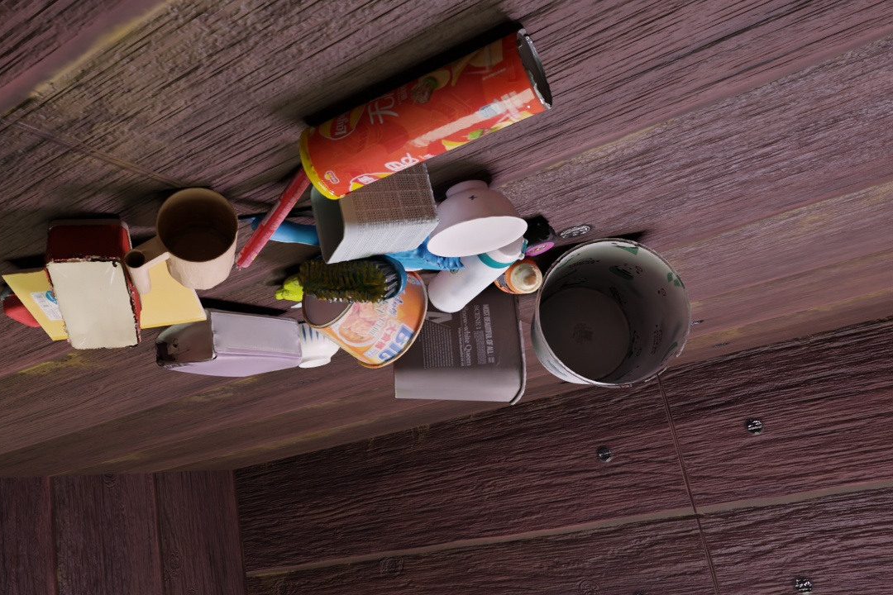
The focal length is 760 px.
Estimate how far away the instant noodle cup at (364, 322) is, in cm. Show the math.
Edge pixels: (305, 321), (427, 295)
Physical size ≈ 16.9 cm
Apparent size = √((427 − 305)² + (321 − 295)²) = 125 px
Depth = focal length × physical size ÷ apparent size = 760 × 16.9 ÷ 125 = 102.8 cm
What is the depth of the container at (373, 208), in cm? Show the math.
Edge pixels: (317, 229), (435, 202)
Physical size ≈ 13.0 cm
Apparent size = √((435 − 317)² + (229 − 202)²) = 121 px
Depth = focal length × physical size ÷ apparent size = 760 × 13.0 ÷ 121 = 81.7 cm
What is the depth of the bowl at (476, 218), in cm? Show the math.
Edge pixels: (434, 228), (527, 228)
Physical size ≈ 10.9 cm
Apparent size = 527 − 434 = 93 px
Depth = focal length × physical size ÷ apparent size = 760 × 10.9 ÷ 93 = 89.1 cm
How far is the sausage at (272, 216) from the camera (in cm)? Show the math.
Edge pixels: (306, 174), (238, 268)
Physical size ≈ 12.4 cm
Apparent size = √((306 − 238)² + (268 − 174)²) = 116 px
Depth = focal length × physical size ÷ apparent size = 760 × 12.4 ÷ 116 = 81.2 cm
